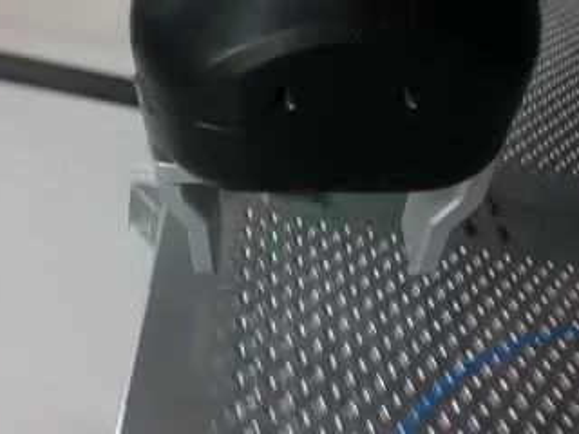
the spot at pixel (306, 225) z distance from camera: 44 centimetres.
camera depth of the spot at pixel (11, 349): 32 centimetres.
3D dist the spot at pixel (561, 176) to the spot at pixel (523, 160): 4 centimetres.
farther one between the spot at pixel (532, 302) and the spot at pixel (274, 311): The spot at pixel (532, 302).
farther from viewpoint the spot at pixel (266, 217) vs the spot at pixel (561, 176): The spot at pixel (561, 176).
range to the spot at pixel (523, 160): 58 centimetres.
